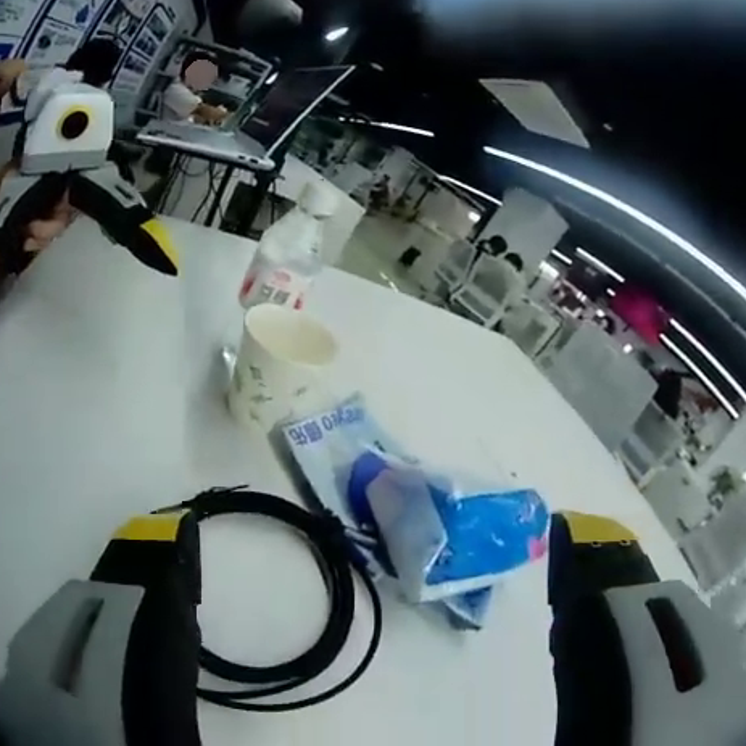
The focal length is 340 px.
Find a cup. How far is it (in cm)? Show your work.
Position in the image: (284, 339)
Opposite edges: (273, 426), (298, 311)
Size in the image = √((298 − 273)² + (426 − 311)²) = 118 px
Physical size ≈ 9.2 cm
Distance = focal length × physical size ÷ size in the image = 340 × 9.2 ÷ 118 = 26.5 cm
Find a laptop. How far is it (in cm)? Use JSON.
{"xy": [248, 149], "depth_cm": 53.1}
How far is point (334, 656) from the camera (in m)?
0.138
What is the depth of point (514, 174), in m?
4.197
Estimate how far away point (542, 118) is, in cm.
242.7
